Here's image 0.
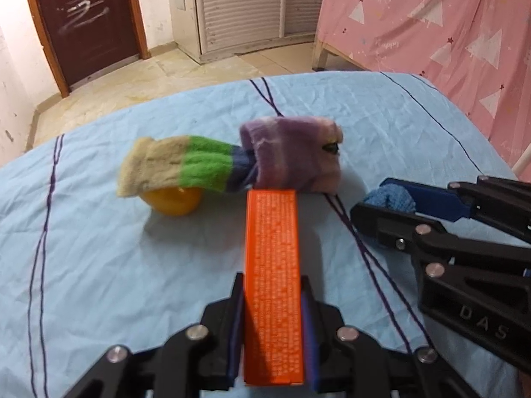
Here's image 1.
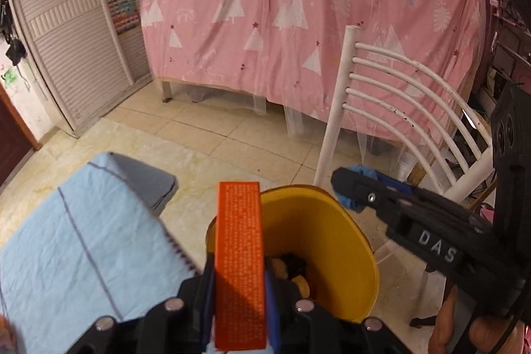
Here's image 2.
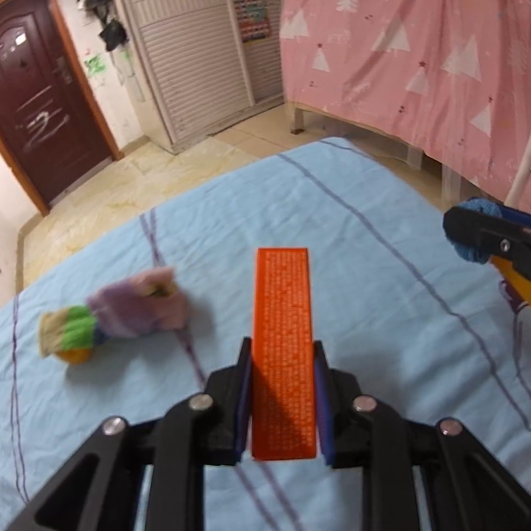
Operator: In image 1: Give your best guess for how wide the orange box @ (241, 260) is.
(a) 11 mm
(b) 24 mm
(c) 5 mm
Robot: (b)
